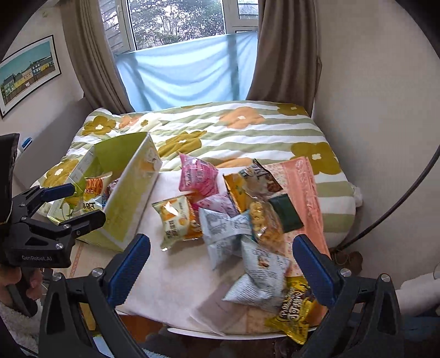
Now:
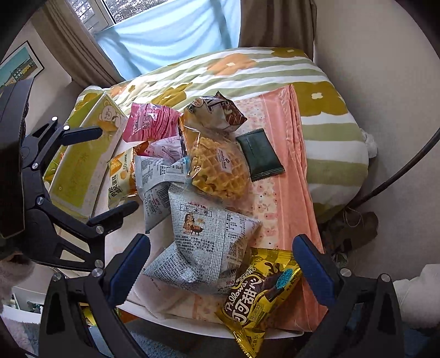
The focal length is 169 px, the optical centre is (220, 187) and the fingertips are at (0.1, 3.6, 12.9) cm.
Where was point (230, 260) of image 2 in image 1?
[284, 283]
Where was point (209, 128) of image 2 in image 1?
[255, 193]
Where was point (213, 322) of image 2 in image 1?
[262, 331]
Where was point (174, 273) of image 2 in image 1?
[253, 295]
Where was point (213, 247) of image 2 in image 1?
[276, 275]
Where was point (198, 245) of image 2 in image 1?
[269, 275]
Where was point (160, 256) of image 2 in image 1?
[235, 286]
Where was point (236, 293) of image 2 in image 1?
[287, 303]
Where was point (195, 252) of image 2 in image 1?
[269, 279]
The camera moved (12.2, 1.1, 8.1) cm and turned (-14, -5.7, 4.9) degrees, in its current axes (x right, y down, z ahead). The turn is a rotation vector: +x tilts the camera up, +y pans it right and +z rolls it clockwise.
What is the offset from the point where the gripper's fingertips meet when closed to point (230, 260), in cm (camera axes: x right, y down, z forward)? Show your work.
Same point in image 1: (284, 283)
Lens distortion: too large to triangulate
Depth by eye ≈ 15.4 cm
Right of the camera ≈ 1.0 cm
Down from the camera ≈ 7.0 cm
From the fingertips = (right, down, depth) − fingertips = (1.0, 7.0, 15.4) − (0.1, 3.6, 12.9) = (0.9, 3.4, 2.5) cm
Between the fingers? no
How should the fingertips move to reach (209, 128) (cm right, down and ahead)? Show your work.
Same point in image 1: (255, 193)
Lens distortion: small
Corrected for the turn = (255, 193) rotated by (14, 5.7, -4.9) degrees = (273, 147)
Disparity in x = 273 − 209 = 64 px
Pixels from centre = 273 − 220 = 53 px
Depth = (focal length × move right − pixels from centre × move ahead) ÷ disparity = (169 × 12.2 − 53 × 8.1) ÷ 64 = (2061.8 − 429.3) ÷ 64 = 1632.5 ÷ 64 = 25.5 cm
Right of the camera ≈ -1.8 cm
Down from the camera ≈ -9.4 cm
From the fingertips = (right, down, depth) − fingertips = (-1.8, -9.4, 25.5) − (0.1, 3.6, 12.9) = (-1.9, -13.0, 12.6) cm
Between the fingers? no
